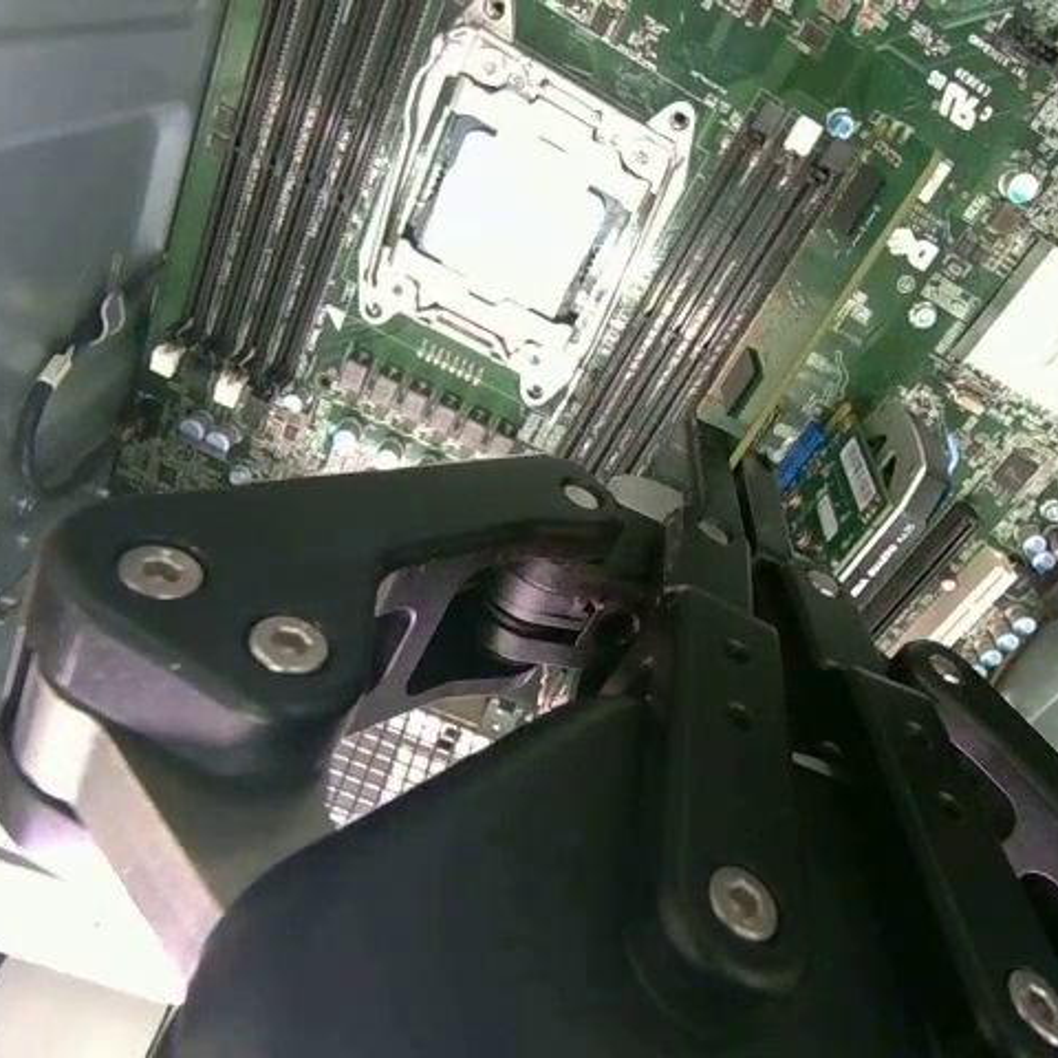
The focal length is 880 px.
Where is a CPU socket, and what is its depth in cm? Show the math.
Pixel: (527, 197)
Edge pixels: (463, 342), (569, 83)
Size in the image = sqrt((569 - 463)**2 + (342 - 83)**2) = 280 px
Physical size ~ 8.1 cm
Depth = focal length * physical size / size in the image = 880 * 8.1 / 280 = 25.5 cm
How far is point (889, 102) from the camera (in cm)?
23.6
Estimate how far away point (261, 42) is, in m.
0.232
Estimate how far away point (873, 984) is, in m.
0.069
